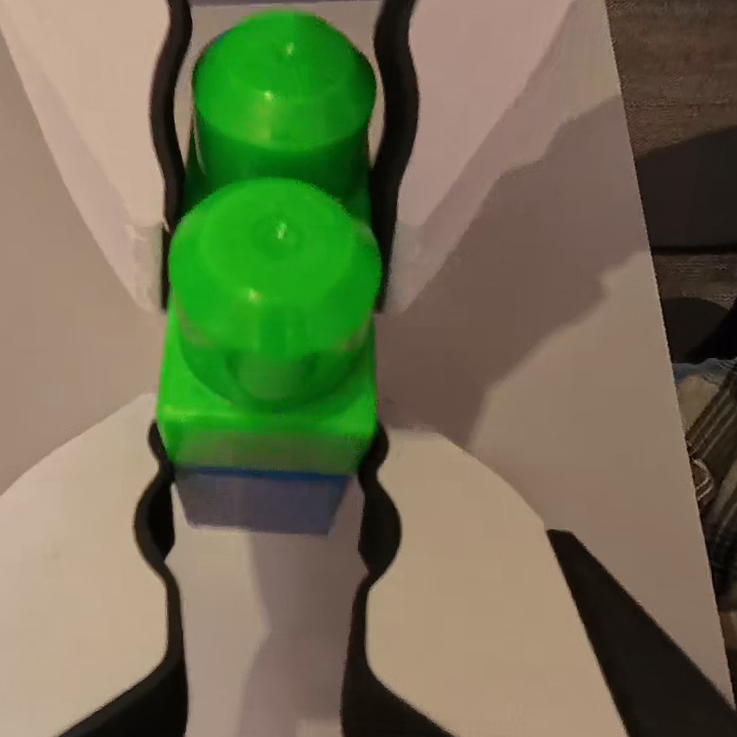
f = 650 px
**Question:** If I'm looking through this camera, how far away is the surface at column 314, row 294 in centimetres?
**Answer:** 7.8 centimetres

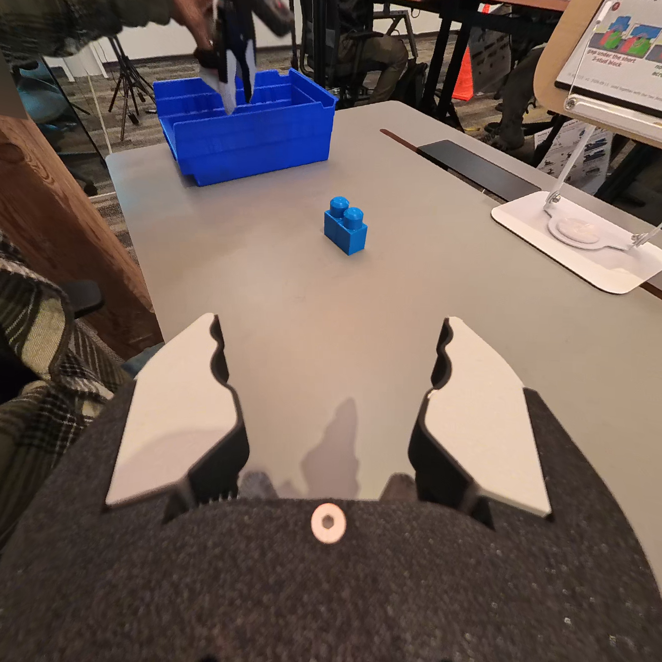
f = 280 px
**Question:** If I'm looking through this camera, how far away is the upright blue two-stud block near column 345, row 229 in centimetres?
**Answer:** 38.3 centimetres

